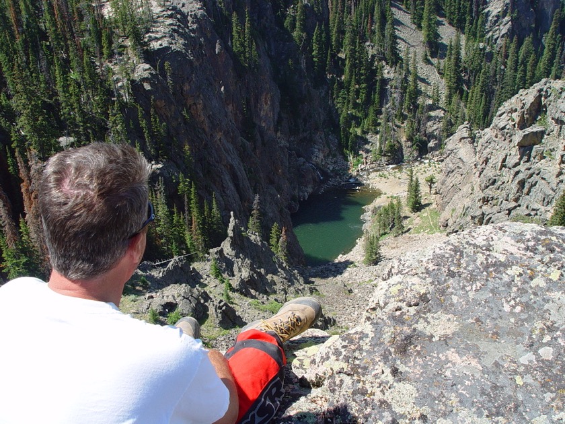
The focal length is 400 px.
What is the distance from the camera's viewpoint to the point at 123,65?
54.0m

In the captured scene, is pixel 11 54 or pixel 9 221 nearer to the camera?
pixel 9 221

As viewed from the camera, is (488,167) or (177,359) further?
(488,167)

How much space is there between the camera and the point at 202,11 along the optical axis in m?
71.3

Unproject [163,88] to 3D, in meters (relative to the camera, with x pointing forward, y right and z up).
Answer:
(56.06, -16.54, 17.20)

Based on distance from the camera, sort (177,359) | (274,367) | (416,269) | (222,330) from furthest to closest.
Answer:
(222,330) > (416,269) > (274,367) > (177,359)

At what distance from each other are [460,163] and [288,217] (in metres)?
31.1

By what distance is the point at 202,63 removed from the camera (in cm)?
6719

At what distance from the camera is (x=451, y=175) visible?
70000 millimetres

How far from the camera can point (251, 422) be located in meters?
4.28

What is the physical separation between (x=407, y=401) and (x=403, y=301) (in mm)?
1377

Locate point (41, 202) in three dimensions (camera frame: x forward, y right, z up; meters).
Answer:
(2.64, -1.58, 0.06)

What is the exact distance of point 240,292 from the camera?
27.4 meters

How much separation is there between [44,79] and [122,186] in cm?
5940

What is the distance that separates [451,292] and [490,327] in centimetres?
64

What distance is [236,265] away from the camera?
31.5 m

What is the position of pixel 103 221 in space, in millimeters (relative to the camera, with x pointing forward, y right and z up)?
(2648, -1180, -60)

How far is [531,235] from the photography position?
5.58 metres

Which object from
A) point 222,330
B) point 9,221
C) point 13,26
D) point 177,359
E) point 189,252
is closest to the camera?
point 177,359

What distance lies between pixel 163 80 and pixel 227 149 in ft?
46.5

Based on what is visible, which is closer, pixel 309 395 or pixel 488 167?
pixel 309 395

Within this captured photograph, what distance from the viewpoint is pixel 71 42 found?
2311 inches

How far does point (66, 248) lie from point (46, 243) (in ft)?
0.85
